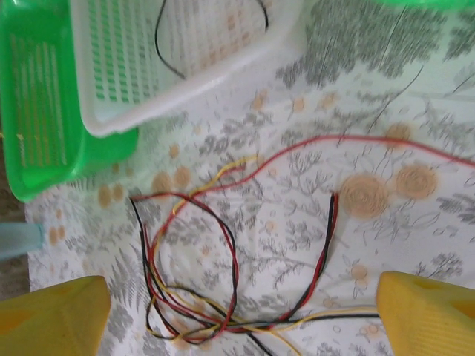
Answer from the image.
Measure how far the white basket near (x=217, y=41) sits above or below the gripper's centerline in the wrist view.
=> up: 7.4 cm
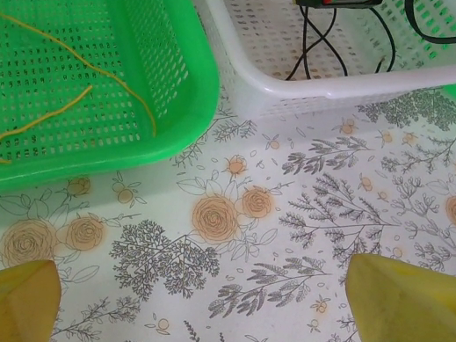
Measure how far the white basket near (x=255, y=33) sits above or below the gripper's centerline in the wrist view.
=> up: 2.0 cm
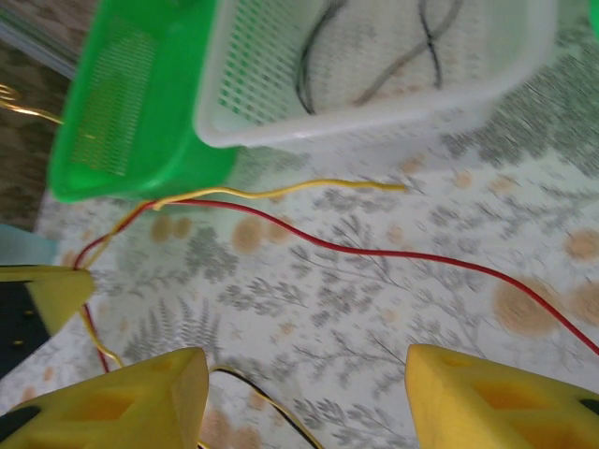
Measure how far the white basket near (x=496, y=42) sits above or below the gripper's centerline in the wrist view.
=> up: 8.1 cm
